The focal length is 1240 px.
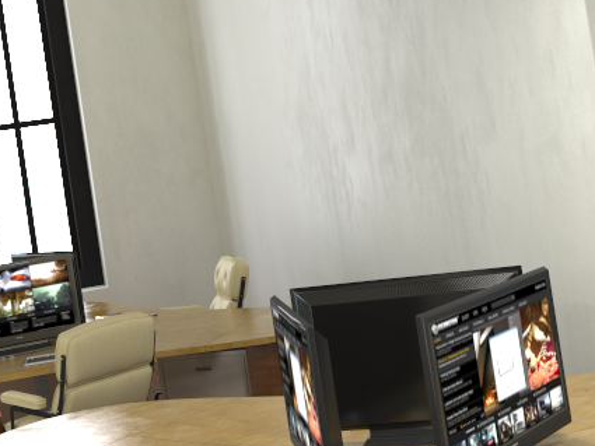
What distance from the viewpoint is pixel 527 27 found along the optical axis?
19.7ft

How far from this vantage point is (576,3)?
5.58 metres

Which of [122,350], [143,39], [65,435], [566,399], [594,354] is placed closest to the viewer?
[566,399]

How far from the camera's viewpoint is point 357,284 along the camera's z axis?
435 centimetres

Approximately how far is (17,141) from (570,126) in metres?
7.20

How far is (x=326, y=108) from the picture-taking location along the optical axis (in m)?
8.77

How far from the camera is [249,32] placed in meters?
10.2

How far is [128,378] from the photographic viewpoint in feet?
21.7

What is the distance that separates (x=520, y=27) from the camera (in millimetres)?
6074

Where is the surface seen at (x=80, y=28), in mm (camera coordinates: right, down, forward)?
(-2080, -1861, 11671)

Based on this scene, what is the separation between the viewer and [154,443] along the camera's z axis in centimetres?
479

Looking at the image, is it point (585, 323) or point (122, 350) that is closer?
point (585, 323)

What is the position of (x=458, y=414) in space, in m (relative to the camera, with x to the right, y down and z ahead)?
(0.44, 0.53, 3.55)

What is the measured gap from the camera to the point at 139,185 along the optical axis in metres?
11.9

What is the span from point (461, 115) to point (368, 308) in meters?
2.76

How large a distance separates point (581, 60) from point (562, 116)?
34cm

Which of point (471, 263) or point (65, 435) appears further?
point (471, 263)

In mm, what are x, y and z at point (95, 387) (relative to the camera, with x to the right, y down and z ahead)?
(-1044, 848, 6435)

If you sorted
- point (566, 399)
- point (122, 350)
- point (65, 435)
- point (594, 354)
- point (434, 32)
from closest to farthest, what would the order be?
point (566, 399), point (65, 435), point (594, 354), point (122, 350), point (434, 32)

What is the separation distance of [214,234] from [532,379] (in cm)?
837

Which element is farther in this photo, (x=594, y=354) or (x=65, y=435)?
(x=594, y=354)

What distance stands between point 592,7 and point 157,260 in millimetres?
7090

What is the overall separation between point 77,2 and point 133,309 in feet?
12.9
